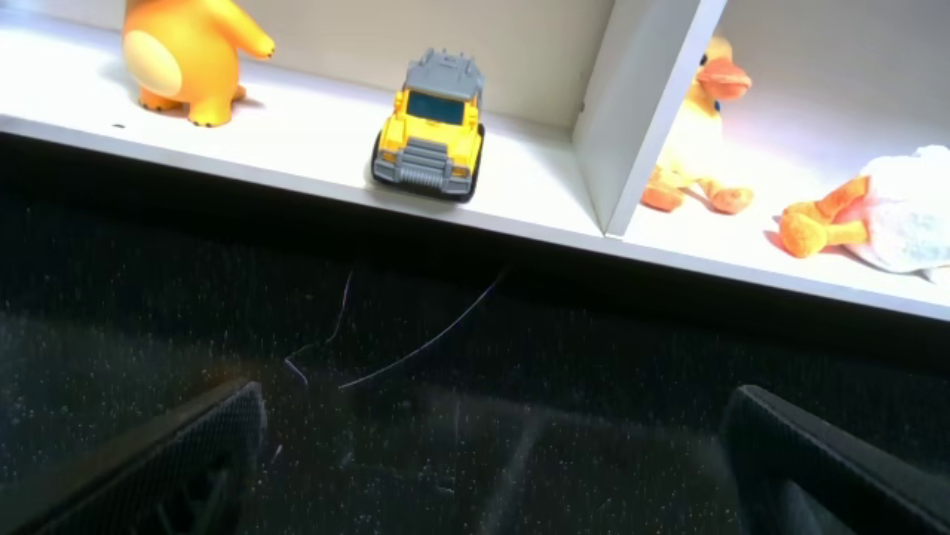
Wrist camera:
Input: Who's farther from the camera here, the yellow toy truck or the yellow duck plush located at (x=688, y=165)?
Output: Probably the yellow duck plush.
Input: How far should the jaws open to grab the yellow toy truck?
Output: Approximately 2.0 inches.
